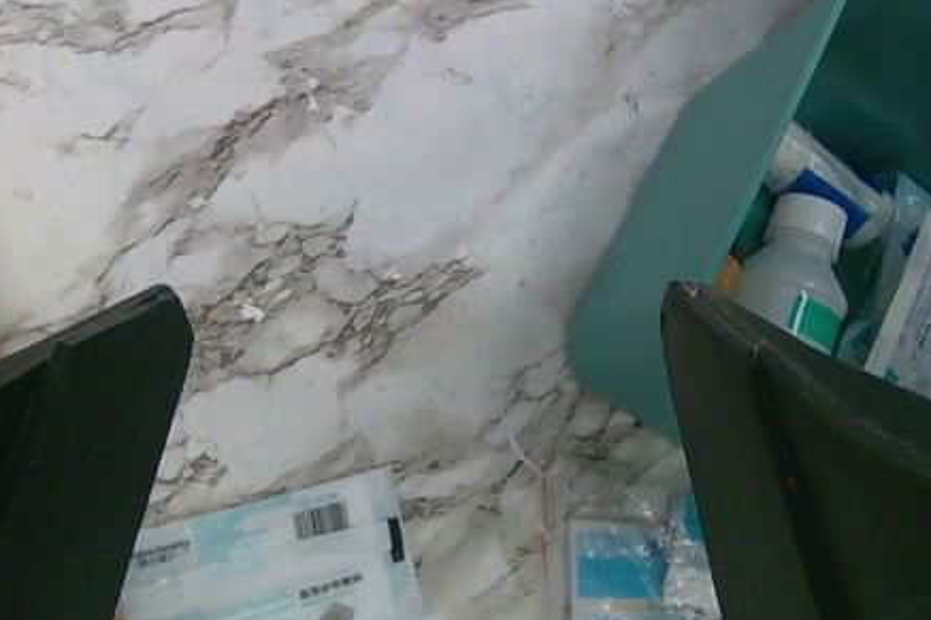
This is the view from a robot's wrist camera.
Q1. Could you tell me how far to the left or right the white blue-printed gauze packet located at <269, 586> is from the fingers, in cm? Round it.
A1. left by 6 cm

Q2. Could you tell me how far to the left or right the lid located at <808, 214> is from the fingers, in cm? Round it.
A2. right by 15 cm

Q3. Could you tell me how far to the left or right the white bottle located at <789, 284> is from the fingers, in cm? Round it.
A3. right by 13 cm

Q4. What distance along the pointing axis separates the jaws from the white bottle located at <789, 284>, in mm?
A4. 95 mm

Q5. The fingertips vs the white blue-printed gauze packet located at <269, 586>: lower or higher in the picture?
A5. higher

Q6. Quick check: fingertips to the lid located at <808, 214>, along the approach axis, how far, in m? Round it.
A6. 0.13 m

